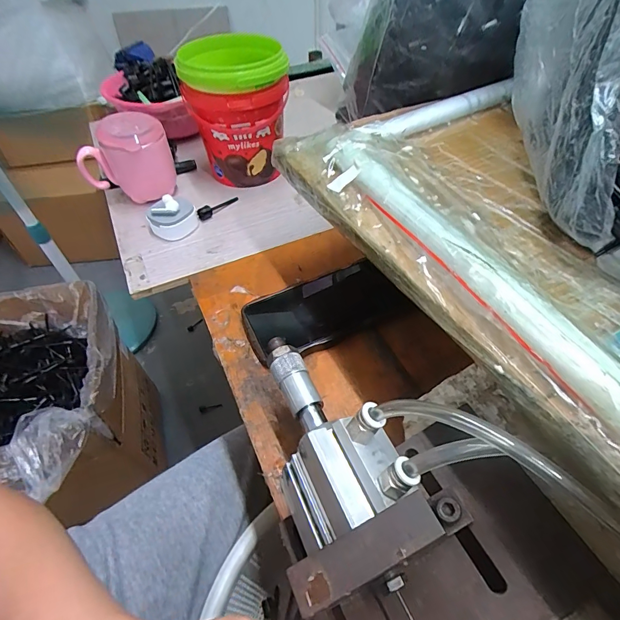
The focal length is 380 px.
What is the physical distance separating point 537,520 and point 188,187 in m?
0.534

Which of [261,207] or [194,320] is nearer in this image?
[261,207]

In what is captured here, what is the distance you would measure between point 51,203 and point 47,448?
0.940 meters

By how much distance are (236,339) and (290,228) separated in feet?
0.604

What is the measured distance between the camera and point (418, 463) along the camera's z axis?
180 millimetres

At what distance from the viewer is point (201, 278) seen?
424 millimetres

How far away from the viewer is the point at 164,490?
41.9 centimetres

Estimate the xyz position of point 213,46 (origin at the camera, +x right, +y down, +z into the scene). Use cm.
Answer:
(-12.6, -34.4, 49.2)

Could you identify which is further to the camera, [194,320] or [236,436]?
[194,320]

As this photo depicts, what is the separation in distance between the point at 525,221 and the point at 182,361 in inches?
43.95

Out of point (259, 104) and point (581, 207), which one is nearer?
point (581, 207)

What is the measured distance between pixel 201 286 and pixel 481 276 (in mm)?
303

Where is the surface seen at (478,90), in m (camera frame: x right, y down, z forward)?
(0.158, -0.206, 0.354)

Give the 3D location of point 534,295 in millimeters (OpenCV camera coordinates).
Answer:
(110, -7, 185)

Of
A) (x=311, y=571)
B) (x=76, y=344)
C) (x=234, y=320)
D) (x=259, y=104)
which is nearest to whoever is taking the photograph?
(x=311, y=571)

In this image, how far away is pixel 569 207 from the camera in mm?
210

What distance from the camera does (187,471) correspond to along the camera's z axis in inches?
17.61

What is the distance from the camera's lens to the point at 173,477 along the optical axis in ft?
1.443

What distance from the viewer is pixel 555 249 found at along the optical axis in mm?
230

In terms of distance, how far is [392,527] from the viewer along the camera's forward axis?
0.165 meters

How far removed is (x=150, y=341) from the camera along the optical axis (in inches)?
49.36

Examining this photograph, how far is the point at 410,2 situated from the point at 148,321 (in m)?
1.198

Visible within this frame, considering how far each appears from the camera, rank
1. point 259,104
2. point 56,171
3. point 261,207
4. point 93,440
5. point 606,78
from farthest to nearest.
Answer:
point 56,171 > point 93,440 > point 261,207 > point 259,104 > point 606,78
